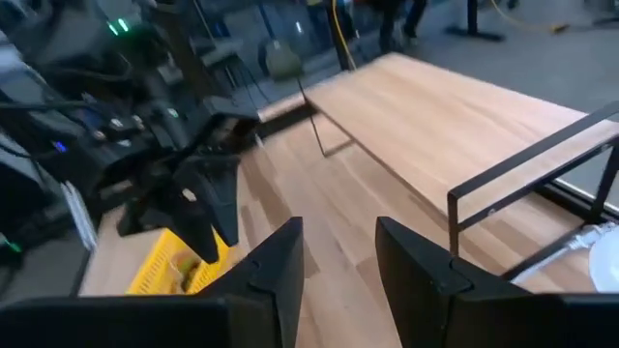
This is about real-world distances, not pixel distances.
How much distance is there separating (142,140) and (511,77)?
2363 millimetres

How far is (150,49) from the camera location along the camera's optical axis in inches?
11.61

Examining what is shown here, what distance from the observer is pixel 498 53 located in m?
2.347

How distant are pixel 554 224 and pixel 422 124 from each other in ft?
0.692

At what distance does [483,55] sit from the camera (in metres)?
2.394

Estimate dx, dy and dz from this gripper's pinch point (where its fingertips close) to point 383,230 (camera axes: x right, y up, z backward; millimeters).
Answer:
(10, 2, 14)

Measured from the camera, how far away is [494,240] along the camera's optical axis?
404mm

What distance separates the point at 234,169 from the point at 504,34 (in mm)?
3044

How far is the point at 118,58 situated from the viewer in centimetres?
24.8

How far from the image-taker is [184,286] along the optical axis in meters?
0.483

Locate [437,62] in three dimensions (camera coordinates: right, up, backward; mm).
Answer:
(976, 921, -2534)

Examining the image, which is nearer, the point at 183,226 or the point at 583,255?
the point at 183,226

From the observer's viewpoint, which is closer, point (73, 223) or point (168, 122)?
point (168, 122)

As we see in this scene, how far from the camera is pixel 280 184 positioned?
2.107 ft

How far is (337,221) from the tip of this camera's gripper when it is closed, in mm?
410

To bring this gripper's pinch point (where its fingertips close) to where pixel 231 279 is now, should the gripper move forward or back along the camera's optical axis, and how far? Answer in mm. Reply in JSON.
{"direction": "back", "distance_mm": 45}

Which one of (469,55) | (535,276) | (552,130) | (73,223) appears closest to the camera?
(552,130)

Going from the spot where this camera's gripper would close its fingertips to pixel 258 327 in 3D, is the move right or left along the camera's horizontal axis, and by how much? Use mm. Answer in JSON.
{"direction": "left", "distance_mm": 20}

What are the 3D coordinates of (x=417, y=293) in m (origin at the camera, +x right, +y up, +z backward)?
(0.024, -0.028, -0.074)

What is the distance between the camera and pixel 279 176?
0.665 meters

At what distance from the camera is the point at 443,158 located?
1.099 feet

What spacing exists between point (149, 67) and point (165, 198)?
124mm

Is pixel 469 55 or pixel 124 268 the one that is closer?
pixel 124 268

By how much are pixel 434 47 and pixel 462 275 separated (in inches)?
122.90

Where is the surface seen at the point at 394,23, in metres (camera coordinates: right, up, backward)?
(0.690, 1.365, -2.800)

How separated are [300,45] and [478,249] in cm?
336.4

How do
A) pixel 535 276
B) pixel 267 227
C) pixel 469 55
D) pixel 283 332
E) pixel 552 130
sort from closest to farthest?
1. pixel 283 332
2. pixel 552 130
3. pixel 535 276
4. pixel 267 227
5. pixel 469 55
